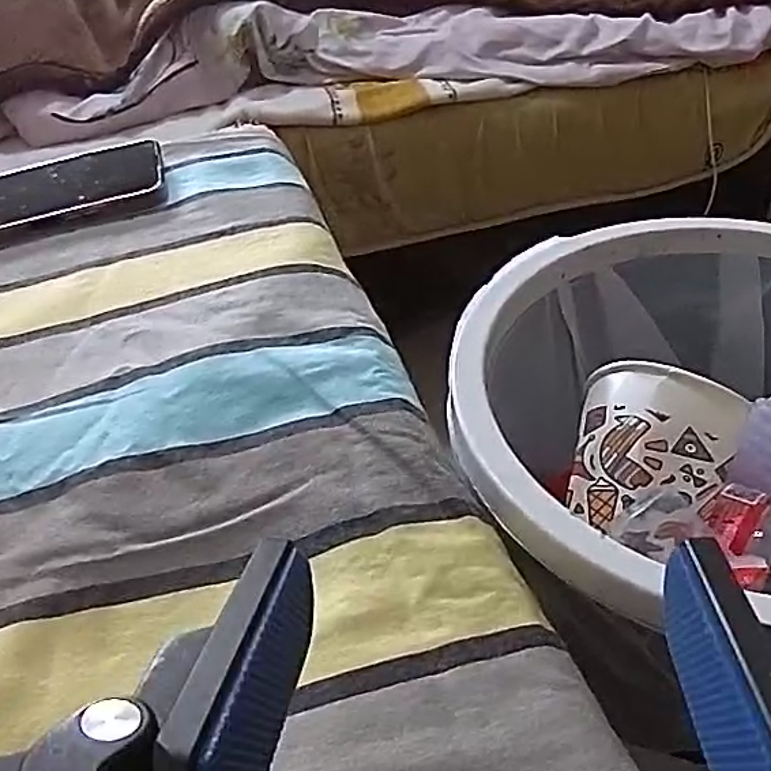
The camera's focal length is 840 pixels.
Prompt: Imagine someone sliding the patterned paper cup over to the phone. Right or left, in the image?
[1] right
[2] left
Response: 2

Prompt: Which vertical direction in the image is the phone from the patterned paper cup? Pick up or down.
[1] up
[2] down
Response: 1

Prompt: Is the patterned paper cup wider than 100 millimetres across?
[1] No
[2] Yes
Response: 1

